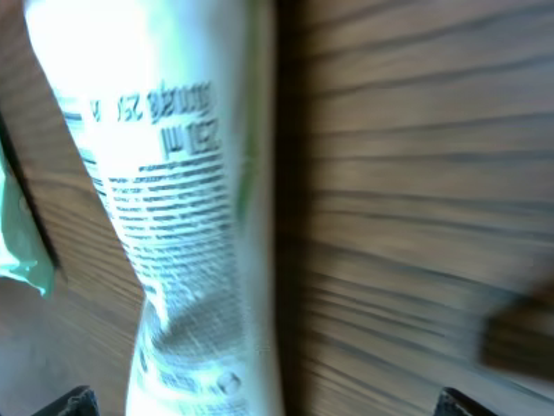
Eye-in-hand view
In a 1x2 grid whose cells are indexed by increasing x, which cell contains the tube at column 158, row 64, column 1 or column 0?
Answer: column 0
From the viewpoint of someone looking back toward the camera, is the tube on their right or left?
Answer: right
